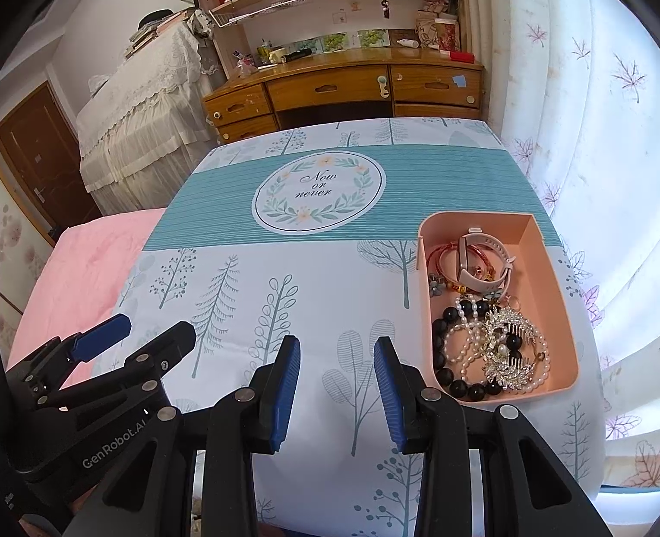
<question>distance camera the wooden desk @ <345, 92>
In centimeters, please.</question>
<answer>85.2</answer>
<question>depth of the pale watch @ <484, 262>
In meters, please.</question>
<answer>0.244</answer>
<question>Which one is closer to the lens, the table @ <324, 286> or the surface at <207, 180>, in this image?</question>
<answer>table @ <324, 286></answer>
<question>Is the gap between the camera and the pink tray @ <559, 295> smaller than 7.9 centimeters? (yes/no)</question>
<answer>No</answer>
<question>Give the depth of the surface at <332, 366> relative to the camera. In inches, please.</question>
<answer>8.7</answer>
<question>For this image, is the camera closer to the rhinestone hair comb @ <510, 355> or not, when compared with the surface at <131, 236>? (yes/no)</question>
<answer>Yes</answer>
